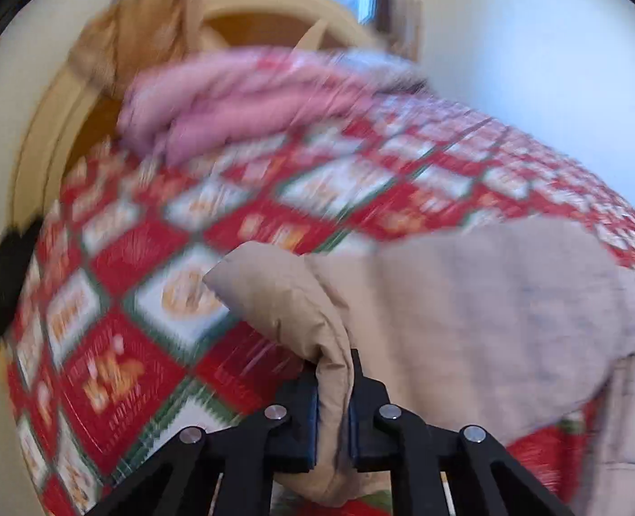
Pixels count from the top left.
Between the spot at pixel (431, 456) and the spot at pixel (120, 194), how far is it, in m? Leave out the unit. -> 0.476
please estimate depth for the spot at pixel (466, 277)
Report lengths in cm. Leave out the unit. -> 15.7
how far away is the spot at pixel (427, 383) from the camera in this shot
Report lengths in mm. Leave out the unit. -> 128
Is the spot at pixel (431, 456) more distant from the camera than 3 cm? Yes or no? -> Yes
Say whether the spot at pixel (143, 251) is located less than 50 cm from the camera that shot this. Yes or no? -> Yes
